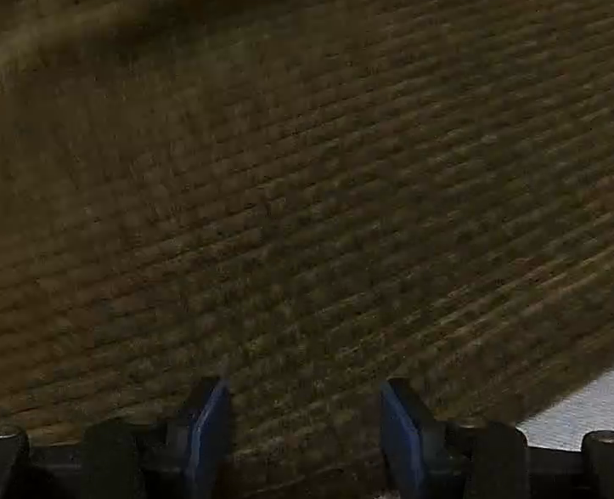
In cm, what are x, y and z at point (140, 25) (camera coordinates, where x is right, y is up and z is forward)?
(-5.5, 7.3, 19.5)

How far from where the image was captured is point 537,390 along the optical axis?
0.168 meters

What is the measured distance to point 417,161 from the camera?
18.4 centimetres

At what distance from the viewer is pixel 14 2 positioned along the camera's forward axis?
0.646ft

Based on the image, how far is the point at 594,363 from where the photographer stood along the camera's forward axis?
0.565 feet

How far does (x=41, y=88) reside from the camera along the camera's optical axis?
18.8cm

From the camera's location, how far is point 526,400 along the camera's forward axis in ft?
0.549

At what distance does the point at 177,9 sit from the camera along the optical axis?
0.650 ft

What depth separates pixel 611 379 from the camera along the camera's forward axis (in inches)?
6.81

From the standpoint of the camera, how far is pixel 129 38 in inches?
7.66
